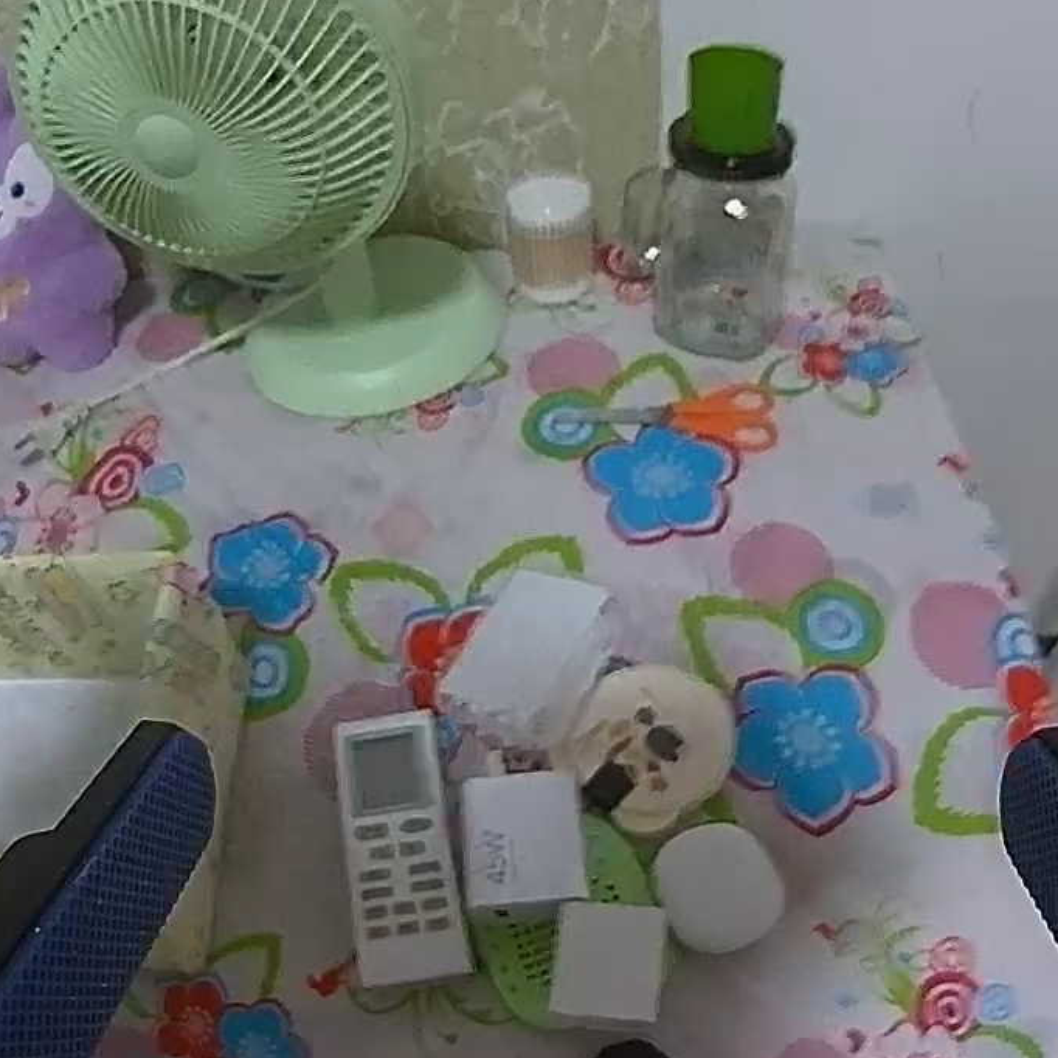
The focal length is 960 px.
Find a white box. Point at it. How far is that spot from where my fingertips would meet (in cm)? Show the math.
Where the fingertips would meet: at (611, 724), depth ≈ 12.9 cm
White box: at (529, 641), depth ≈ 41.8 cm
Ahead = object depth - fingertip depth = 41.8 - 12.9 = 28.9 cm
Right of the fingertips ≈ -3.4 cm
Down from the fingertips ≈ 4.3 cm
Distance = √(ahead² + right² + down²) = √(28.9² + (-3.4)² + 4.3²) = 29.4 cm
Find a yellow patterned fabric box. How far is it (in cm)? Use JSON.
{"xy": [34, 604], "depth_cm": 37.8}
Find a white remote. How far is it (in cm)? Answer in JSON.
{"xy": [397, 850], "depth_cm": 36.0}
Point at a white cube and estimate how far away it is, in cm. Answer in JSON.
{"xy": [613, 962], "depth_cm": 31.5}
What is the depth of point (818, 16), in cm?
57.4
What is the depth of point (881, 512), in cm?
50.3
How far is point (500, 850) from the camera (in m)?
0.345
